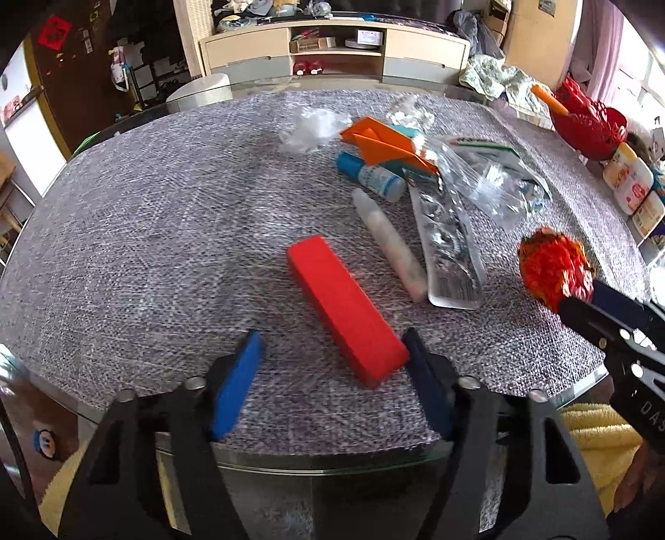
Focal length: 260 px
Operator: How far are the spot at pixel 439,241 and the spot at pixel 205,359 from each other, in mm? Leave out the unit.
Robot: 143
Operator: how far between the spot at pixel 306,453 and the spot at pixel 503,391
I need it in mm. Leave out the unit.
Robot: 105
Operator: What's the depth of the spot at pixel 463,292 in this frame, in mm? Leave out the unit.
Robot: 129
Operator: Can you estimate how far the spot at pixel 290,58 is from the spot at pixel 515,302, in mm? Leave out the unit.
Robot: 1475
